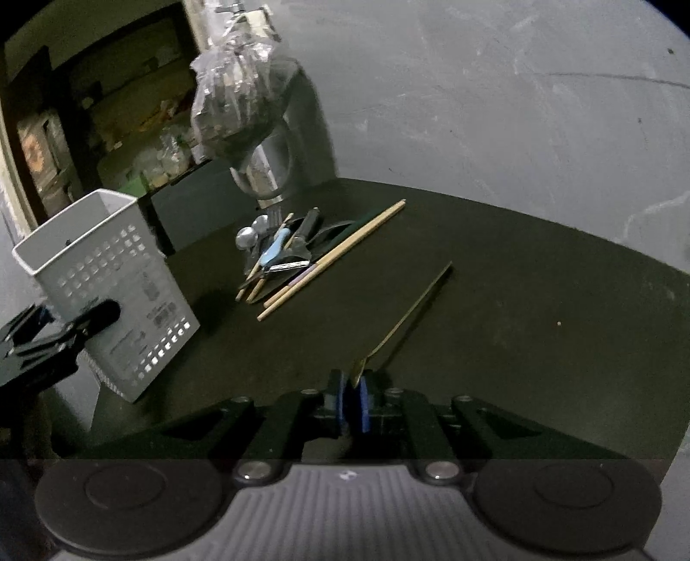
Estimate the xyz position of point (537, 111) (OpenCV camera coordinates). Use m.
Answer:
(0.166, -0.166, 0.212)

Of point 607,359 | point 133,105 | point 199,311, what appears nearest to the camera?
point 607,359

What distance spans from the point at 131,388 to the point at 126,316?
6.1 cm

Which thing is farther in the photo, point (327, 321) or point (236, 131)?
point (236, 131)

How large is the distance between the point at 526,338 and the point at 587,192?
16.3 cm

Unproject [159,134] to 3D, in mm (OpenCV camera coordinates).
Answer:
(-1202, -1043, 1570)

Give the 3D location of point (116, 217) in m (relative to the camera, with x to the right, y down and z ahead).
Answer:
(-0.188, -0.066, 0.202)

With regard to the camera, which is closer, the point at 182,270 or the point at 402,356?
the point at 402,356

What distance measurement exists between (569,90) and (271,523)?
12.08 inches

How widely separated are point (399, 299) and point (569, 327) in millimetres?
124

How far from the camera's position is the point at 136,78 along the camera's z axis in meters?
1.324

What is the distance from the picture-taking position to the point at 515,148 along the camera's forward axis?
0.259 meters

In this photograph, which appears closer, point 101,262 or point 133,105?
point 101,262

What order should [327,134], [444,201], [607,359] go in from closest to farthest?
[607,359] < [444,201] < [327,134]

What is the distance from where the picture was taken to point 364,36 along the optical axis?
0.337m

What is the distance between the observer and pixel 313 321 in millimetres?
245

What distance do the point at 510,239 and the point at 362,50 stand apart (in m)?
0.344

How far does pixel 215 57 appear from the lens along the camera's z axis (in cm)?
45.1

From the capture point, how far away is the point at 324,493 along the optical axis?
0.049 metres

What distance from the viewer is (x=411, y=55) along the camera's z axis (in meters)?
0.296

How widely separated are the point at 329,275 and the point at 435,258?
0.100 metres

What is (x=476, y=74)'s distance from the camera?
243mm

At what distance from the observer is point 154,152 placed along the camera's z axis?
160.4cm
